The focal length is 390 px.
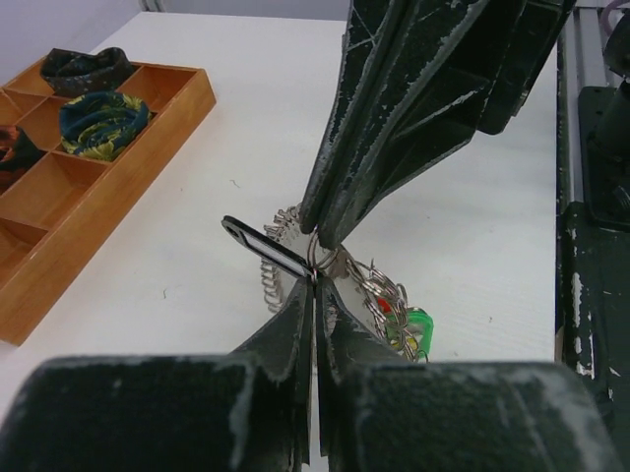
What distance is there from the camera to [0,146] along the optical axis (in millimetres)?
384

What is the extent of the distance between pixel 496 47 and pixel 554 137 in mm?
336

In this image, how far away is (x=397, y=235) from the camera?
34.2 centimetres

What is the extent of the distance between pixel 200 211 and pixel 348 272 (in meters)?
0.269

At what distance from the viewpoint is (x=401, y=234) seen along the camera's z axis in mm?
342

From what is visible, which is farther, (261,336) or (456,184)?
(456,184)

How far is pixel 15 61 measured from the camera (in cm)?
54.7

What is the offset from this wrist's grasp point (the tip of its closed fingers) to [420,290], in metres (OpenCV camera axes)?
(0.082, 0.025, 0.158)

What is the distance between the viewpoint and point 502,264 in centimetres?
31.4

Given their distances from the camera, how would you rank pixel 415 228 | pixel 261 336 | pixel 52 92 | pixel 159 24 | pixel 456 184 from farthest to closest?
pixel 159 24 > pixel 52 92 > pixel 456 184 > pixel 415 228 > pixel 261 336

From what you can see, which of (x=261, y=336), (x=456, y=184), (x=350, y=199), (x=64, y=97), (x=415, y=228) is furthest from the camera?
(x=64, y=97)

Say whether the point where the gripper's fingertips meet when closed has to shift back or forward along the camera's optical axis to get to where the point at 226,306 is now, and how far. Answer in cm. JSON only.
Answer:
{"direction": "forward", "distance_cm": 16.8}

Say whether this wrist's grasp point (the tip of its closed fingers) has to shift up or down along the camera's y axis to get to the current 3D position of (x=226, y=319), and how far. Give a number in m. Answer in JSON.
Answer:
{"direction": "down", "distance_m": 0.049}

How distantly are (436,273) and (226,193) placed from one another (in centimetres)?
22.2

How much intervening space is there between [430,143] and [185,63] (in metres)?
0.541

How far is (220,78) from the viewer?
536 millimetres

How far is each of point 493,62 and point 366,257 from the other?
22.1 cm

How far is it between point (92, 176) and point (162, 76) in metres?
0.170

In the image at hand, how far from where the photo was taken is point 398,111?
0.345ft

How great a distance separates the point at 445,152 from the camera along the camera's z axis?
0.143 meters

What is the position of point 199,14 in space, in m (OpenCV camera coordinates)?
(-0.215, -0.391, 0.672)

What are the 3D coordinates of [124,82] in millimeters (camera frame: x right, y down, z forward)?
(-239, -187, 463)

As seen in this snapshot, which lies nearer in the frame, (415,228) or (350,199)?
(350,199)

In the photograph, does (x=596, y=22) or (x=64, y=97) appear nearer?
(x=64, y=97)

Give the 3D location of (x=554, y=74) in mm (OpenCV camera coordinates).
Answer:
(284, -196, 461)

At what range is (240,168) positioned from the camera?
417 mm

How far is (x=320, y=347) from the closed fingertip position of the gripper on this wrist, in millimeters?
67
